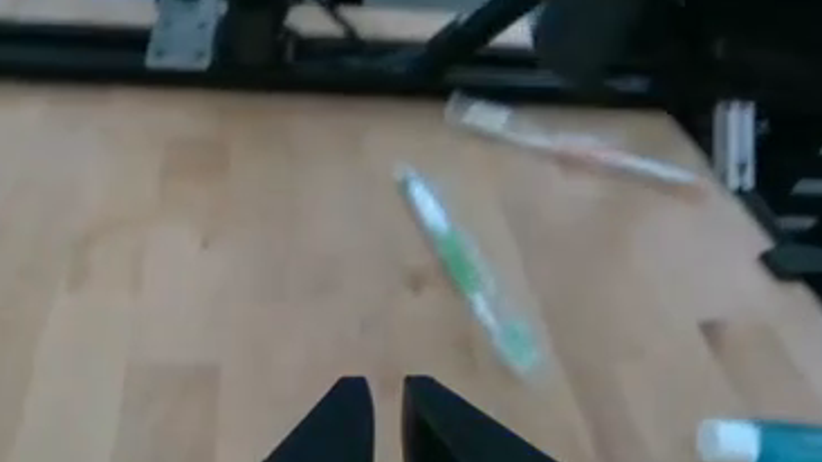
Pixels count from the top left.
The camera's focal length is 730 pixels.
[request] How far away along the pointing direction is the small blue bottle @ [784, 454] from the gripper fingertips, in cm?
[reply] 19.4 cm
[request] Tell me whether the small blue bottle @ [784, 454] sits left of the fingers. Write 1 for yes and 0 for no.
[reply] 0
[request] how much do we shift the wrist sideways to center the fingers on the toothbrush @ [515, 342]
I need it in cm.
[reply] right 10.1 cm
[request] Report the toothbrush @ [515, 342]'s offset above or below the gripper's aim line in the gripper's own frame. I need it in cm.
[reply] down 11.8 cm
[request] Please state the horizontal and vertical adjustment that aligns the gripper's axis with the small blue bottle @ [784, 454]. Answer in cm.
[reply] right 21.1 cm and down 14.0 cm
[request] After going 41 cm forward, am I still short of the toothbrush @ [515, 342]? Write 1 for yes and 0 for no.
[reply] 0
